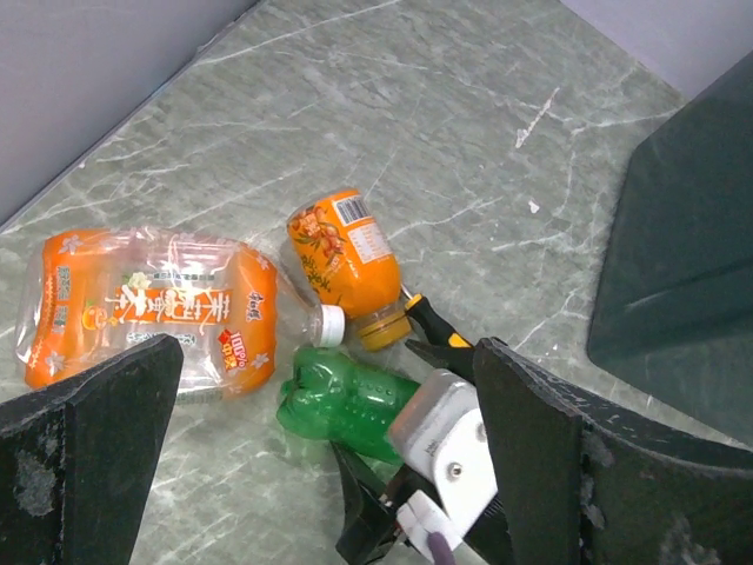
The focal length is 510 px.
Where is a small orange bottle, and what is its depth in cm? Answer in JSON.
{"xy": [342, 250], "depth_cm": 35.8}
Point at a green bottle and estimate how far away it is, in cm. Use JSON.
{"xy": [342, 397], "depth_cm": 33.3}
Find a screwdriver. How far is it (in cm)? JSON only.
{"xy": [440, 332], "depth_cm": 39.8}
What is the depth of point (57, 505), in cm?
8.7
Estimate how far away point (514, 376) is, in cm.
11.2
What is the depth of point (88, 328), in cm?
29.6
